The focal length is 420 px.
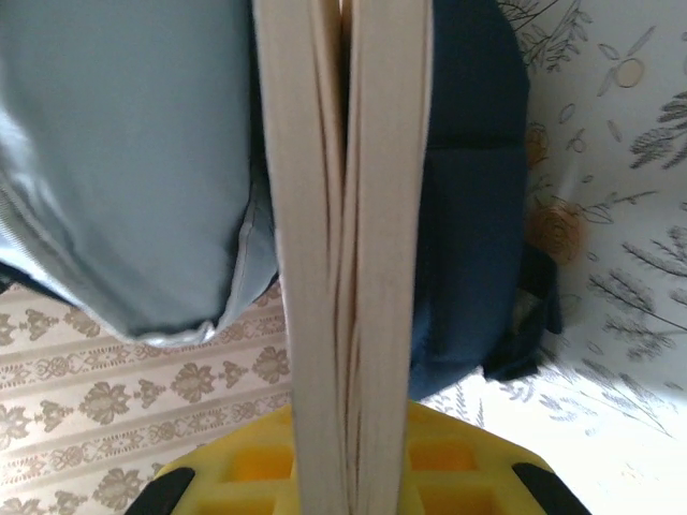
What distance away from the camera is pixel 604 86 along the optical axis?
0.484 feet

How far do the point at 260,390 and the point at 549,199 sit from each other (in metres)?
0.677

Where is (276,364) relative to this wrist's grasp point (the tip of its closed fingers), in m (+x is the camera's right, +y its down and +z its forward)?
(-0.129, 0.159, 0.670)

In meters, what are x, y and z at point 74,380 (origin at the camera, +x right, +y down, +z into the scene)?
(-0.422, 0.191, 0.643)

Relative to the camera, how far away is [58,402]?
0.634 meters

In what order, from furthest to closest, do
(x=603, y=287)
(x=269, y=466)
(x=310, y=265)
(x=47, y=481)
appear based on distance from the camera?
(x=47, y=481)
(x=603, y=287)
(x=269, y=466)
(x=310, y=265)

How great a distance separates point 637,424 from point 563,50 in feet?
0.474

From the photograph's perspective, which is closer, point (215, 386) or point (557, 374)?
point (557, 374)

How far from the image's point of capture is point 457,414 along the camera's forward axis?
26.3 cm

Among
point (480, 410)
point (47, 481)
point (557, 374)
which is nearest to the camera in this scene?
point (557, 374)

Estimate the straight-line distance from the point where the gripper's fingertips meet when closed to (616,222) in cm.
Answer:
12.3

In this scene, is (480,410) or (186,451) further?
(186,451)

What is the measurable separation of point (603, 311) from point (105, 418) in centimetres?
73.2

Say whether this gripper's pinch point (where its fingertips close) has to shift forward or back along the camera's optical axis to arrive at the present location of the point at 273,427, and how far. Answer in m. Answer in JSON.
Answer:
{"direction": "back", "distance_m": 0.019}

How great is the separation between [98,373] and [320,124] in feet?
2.460

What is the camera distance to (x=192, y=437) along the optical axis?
27.85 inches

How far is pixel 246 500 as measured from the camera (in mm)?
57

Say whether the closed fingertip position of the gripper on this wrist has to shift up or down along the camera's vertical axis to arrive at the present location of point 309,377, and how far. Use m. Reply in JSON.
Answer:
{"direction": "up", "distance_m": 0.021}

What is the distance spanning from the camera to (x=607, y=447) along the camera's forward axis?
0.167 metres

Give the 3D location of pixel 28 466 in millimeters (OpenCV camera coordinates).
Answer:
(-475, 312, 619)

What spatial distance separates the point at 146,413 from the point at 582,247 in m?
0.714

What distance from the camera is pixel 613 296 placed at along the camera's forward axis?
156 millimetres

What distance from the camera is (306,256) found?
0.159ft

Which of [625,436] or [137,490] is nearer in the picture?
[625,436]

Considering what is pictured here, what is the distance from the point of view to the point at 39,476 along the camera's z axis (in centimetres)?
62.3

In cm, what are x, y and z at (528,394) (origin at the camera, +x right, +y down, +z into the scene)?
(8.9, 6.7, 20.3)
